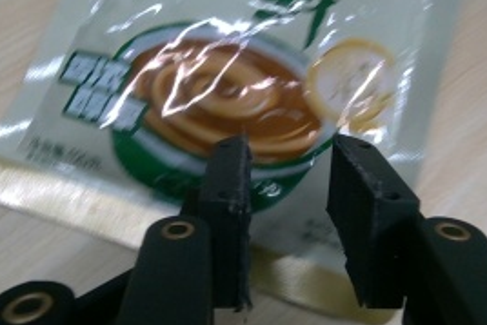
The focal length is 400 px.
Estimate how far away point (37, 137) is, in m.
0.12
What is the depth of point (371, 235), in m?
0.07
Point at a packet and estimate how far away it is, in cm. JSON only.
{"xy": [262, 31], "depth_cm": 12.3}
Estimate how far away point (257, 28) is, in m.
0.12
